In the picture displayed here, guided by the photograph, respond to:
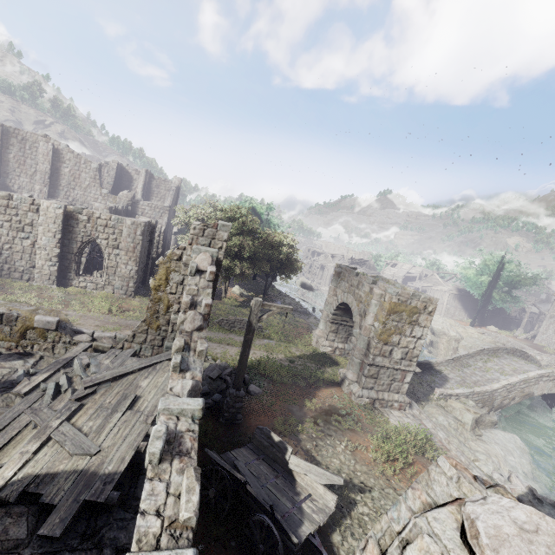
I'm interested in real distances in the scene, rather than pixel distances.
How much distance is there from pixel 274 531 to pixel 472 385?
19.7 metres

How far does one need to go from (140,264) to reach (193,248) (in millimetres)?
14995

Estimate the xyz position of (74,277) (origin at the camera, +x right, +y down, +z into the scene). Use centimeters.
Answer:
(-1471, 3, 2008)

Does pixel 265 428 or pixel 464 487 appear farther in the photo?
pixel 265 428

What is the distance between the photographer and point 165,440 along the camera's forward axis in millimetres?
4438

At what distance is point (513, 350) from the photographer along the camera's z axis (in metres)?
23.1

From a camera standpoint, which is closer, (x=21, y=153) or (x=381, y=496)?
(x=381, y=496)

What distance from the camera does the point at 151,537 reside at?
348 cm

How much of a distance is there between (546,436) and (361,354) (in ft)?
59.7

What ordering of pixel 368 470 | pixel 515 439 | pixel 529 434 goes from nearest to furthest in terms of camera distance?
pixel 368 470, pixel 515 439, pixel 529 434

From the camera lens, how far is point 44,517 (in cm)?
502

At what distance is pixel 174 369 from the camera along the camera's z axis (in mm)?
6379

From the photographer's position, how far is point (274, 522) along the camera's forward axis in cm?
605

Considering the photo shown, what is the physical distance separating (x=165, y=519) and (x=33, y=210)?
73.1 ft

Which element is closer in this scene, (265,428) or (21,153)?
(265,428)

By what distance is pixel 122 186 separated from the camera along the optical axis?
4484 centimetres

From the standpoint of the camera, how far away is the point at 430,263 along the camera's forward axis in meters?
71.8

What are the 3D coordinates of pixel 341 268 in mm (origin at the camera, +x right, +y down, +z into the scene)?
(4461, -637, 19422)

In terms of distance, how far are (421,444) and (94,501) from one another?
11425mm

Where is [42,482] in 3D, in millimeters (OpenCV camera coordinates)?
(-4534, 3949, 5344)

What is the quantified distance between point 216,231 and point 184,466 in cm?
705

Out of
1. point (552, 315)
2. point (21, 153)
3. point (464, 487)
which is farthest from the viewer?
point (552, 315)

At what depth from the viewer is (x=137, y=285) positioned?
21.8 metres
